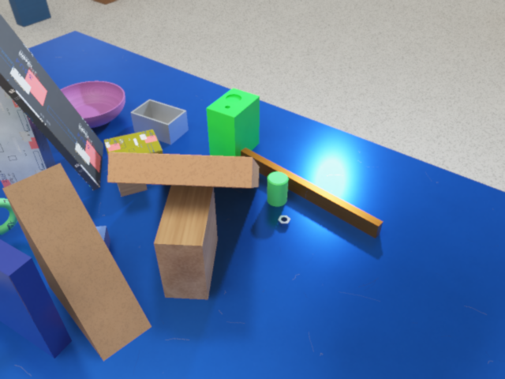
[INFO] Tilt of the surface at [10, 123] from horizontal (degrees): 90°
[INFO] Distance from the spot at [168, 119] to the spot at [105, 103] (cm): 12.3 cm
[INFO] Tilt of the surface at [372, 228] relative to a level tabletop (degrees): 89°
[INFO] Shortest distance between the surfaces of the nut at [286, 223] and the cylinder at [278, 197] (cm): 2.2 cm
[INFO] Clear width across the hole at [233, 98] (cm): 2.2 cm
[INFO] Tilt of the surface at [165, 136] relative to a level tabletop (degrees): 90°
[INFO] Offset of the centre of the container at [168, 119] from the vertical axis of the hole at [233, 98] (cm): 12.2 cm
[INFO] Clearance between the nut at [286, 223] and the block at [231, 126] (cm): 12.1 cm
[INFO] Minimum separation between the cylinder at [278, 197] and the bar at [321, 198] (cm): 1.4 cm
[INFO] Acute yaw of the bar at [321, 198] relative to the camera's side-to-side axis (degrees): 42°
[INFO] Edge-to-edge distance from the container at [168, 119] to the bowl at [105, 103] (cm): 2.6 cm
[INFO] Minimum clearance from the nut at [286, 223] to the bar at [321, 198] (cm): 4.6 cm
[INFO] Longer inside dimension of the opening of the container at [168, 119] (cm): 6.5 cm
